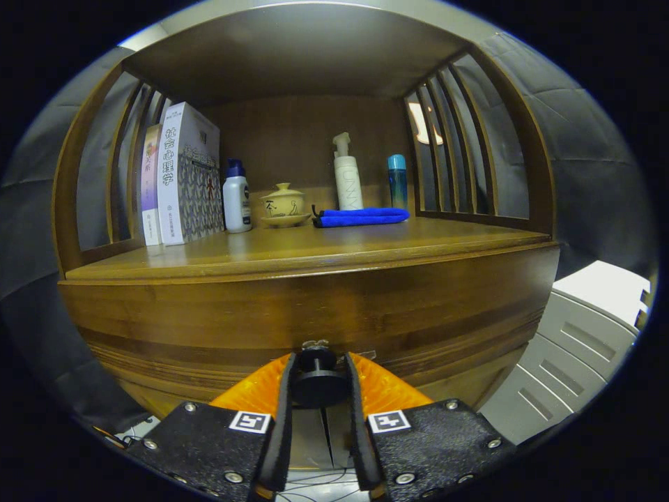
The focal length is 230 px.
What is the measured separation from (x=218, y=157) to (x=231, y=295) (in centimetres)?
39.4

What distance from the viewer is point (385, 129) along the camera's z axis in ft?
1.518

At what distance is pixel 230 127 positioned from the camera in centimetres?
40.7

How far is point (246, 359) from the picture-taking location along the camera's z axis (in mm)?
136

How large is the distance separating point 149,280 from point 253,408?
0.390 ft

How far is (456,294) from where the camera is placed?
0.146m

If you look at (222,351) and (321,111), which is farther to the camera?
(321,111)

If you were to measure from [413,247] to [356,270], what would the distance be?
4.5 centimetres

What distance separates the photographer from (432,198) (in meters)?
0.450

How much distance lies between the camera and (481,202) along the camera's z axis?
0.297 metres

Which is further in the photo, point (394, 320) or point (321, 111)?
point (321, 111)

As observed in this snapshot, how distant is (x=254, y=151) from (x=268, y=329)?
447 millimetres

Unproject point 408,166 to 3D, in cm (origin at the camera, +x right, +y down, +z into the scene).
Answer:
(17.6, -23.0, 48.7)

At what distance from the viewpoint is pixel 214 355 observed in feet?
0.435

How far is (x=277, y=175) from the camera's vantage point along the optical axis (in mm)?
450

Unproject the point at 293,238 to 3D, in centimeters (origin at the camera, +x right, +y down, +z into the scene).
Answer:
(-4.1, -1.4, 22.4)

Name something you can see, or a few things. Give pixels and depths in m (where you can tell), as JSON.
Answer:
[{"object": "saucer", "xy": [286, 222], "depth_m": 0.359}, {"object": "blue bottle", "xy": [398, 180], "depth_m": 0.394}, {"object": "tall white pump bottle", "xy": [348, 178], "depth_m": 0.391}, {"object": "countertop", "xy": [300, 251]}, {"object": "dark round drawer knob", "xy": [317, 380], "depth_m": 0.109}, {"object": "wooden cabinet", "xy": [300, 56]}]

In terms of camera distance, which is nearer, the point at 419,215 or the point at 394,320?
the point at 394,320
